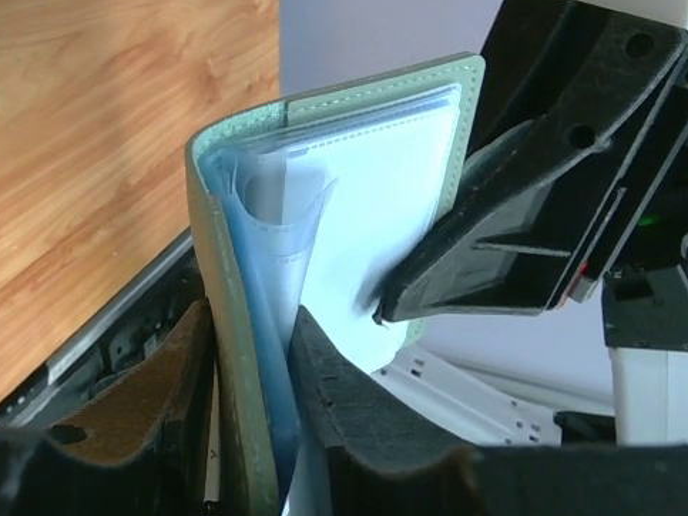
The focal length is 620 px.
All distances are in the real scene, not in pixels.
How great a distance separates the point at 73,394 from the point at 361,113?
0.36 meters

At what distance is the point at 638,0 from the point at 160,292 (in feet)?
1.28

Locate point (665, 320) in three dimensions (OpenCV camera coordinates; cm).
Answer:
(15.2, 2.9, 31.8)

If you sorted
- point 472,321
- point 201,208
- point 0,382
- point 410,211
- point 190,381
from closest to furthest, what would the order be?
point 190,381, point 201,208, point 410,211, point 0,382, point 472,321

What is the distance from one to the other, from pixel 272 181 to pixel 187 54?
1.274ft

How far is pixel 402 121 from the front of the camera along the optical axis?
145mm

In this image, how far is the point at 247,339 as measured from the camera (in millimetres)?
105

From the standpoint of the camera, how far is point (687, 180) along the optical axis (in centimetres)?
29.4

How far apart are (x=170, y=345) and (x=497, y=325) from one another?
29.29 inches

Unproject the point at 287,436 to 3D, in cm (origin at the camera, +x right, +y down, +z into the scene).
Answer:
(-0.9, 2.9, 10.0)

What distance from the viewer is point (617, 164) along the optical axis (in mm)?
213

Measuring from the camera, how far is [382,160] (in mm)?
148

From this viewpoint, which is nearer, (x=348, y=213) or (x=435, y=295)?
(x=348, y=213)

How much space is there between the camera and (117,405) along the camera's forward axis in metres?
0.08

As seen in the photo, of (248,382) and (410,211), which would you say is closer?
(248,382)

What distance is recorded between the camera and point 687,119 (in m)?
0.22

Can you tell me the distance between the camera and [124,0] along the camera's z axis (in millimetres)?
382

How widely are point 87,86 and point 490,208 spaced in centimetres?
28.2

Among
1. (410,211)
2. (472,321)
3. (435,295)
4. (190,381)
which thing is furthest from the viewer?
(472,321)

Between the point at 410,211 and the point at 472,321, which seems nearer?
the point at 410,211

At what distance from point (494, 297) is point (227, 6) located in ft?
1.33

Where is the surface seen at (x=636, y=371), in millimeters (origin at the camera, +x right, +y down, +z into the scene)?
(165, 64, 378)

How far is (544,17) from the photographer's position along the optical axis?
8.34 inches
